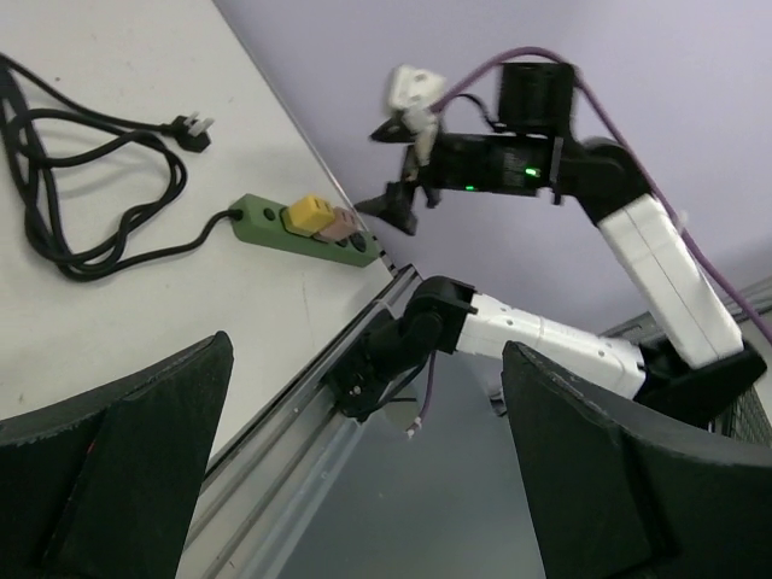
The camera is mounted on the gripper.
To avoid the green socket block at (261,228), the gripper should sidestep right.
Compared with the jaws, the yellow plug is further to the left in the image.
